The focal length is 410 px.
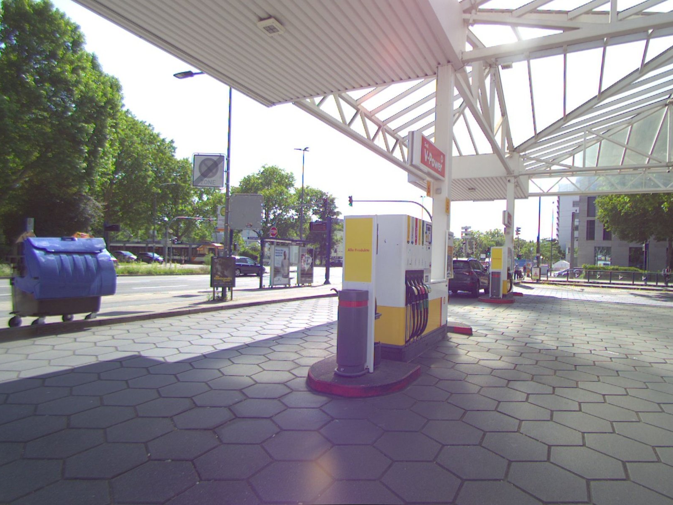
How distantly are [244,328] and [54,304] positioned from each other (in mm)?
3197

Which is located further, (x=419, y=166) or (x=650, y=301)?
(x=650, y=301)

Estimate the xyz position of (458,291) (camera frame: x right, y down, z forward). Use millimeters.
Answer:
(5532, 1675, 18399)

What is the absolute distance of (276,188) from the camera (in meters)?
76.0

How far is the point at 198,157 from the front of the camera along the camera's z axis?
1336 centimetres

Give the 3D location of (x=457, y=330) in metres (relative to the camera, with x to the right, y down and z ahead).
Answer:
(2.37, 1.46, 7.95)

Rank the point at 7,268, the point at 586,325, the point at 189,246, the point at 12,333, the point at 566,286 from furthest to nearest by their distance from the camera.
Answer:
the point at 189,246
the point at 566,286
the point at 586,325
the point at 7,268
the point at 12,333

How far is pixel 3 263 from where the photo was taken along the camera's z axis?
749 centimetres

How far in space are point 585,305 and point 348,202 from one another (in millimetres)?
22940

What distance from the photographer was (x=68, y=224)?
40.6 metres

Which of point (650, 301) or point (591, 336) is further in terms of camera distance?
point (650, 301)

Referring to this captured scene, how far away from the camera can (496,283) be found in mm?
14277

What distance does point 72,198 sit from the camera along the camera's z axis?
39.1m

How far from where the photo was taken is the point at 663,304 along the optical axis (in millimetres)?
14187

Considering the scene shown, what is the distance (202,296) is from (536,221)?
2682cm

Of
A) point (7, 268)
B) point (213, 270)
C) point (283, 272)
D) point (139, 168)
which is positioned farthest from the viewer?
point (139, 168)

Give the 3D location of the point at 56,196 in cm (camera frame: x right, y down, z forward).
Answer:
(-2561, -493, 3951)

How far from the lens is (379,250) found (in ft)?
18.4

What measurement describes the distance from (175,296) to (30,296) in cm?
764

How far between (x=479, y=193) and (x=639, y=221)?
45.6 meters

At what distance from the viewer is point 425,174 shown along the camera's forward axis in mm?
7444

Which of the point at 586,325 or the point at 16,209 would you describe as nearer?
the point at 586,325

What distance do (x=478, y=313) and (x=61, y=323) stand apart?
8.95m
